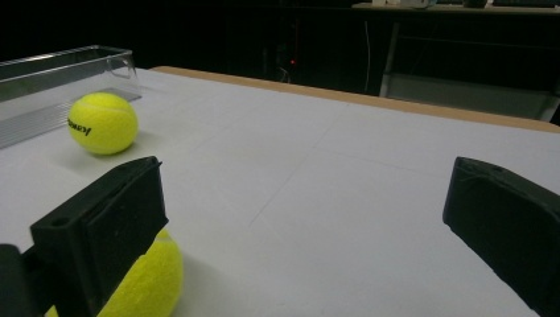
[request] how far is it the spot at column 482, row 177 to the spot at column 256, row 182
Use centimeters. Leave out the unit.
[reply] 21.1
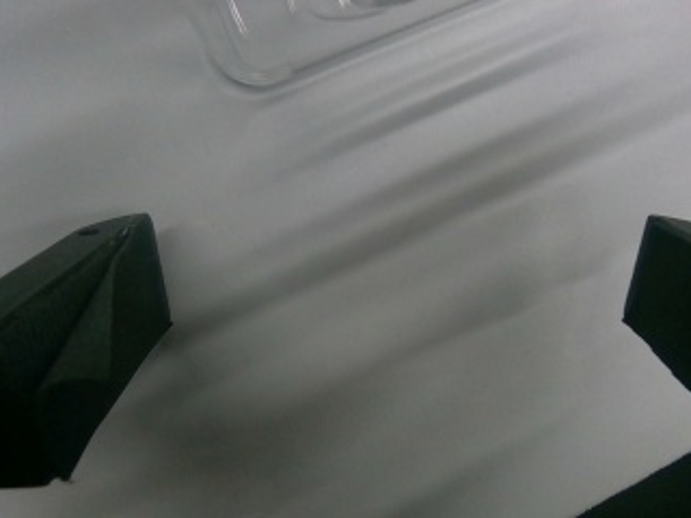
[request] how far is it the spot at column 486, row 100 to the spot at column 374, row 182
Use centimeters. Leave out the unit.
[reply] 3.9
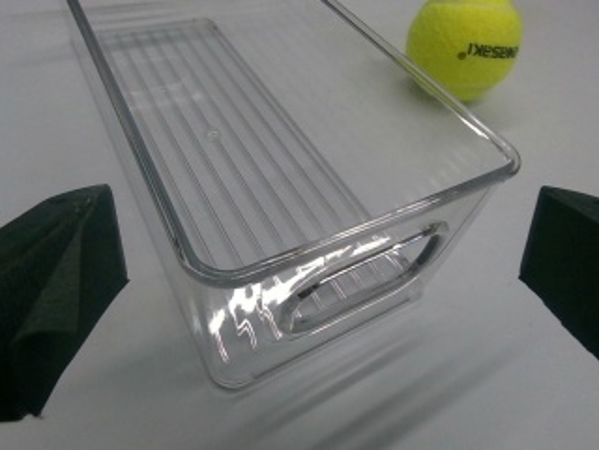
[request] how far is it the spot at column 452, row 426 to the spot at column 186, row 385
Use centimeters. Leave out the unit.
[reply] 15.8
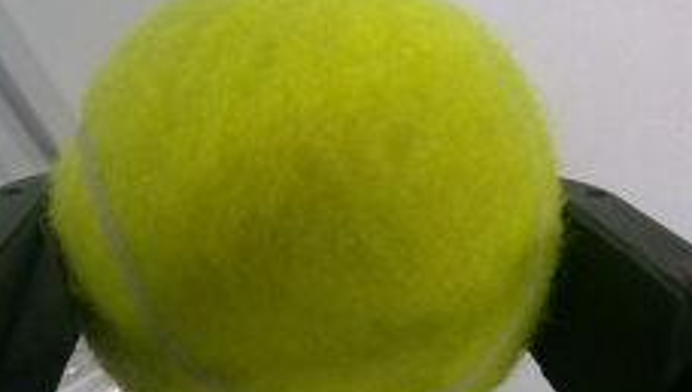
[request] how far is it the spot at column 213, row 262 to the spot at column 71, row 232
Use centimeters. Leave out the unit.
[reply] 2.3
